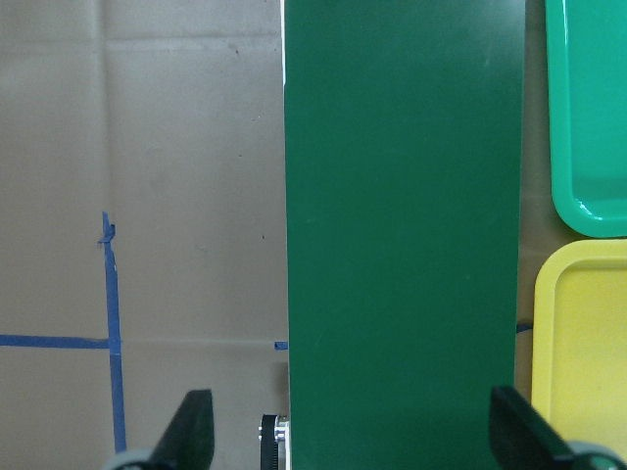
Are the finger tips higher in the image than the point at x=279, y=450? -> yes
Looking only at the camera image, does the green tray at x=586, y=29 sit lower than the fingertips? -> no
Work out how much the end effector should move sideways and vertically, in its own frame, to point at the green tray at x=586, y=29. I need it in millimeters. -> right 189 millimeters; up 195 millimeters
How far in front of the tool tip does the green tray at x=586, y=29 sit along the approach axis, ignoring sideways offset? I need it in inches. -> roughly 7.6 inches
